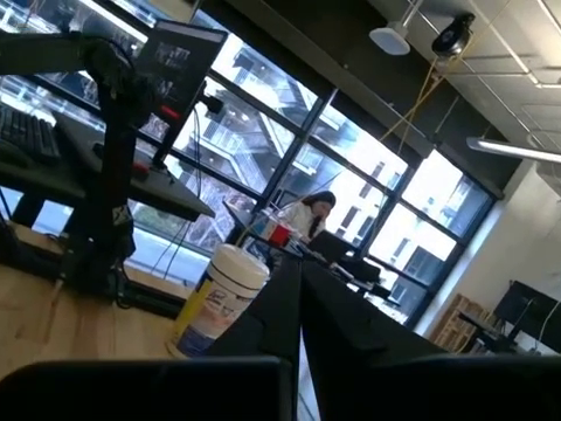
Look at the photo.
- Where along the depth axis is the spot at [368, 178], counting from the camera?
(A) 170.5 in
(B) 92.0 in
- (A)
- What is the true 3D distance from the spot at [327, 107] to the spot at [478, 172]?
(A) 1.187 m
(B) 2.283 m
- (B)
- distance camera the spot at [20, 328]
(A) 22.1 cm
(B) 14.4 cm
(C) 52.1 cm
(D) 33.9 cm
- (C)
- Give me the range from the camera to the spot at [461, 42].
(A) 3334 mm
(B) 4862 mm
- (A)
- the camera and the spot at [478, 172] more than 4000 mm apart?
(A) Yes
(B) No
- (A)
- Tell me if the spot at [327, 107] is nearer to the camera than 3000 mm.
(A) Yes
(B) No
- (B)
